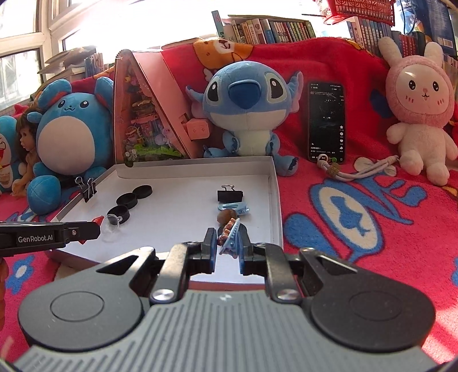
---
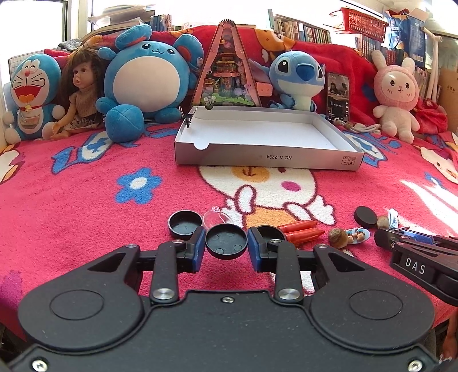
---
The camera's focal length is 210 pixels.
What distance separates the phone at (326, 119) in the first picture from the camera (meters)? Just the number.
0.372
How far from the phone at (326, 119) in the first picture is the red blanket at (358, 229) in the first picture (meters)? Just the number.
0.239
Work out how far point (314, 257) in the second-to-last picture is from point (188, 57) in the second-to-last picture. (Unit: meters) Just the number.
0.446
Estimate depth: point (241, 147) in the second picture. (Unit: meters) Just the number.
0.291
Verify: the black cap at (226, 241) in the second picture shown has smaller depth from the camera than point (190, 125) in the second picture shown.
Yes
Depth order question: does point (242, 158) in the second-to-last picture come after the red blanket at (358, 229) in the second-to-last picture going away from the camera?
Yes
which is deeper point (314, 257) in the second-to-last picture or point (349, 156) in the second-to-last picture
point (349, 156) in the second-to-last picture
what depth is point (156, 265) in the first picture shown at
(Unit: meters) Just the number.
0.082
